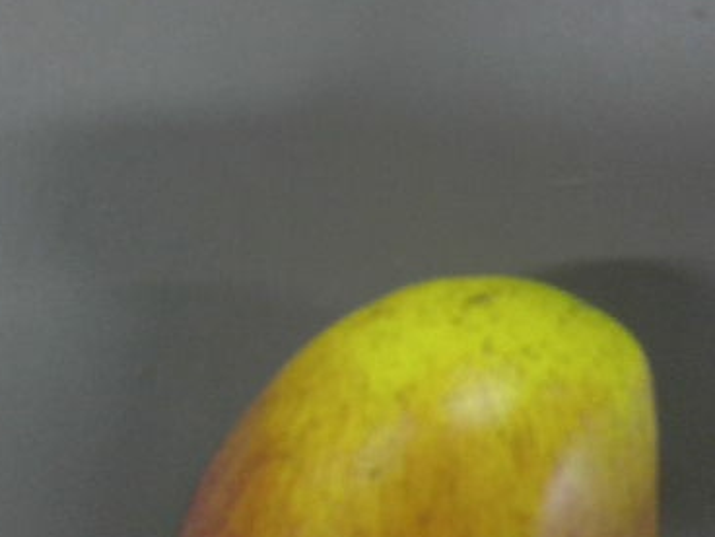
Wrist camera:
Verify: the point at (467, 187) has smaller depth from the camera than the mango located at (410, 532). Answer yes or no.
No
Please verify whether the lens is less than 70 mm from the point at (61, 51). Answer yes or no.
No
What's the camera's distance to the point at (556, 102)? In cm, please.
14.0 cm
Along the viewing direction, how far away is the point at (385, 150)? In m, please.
0.140 m
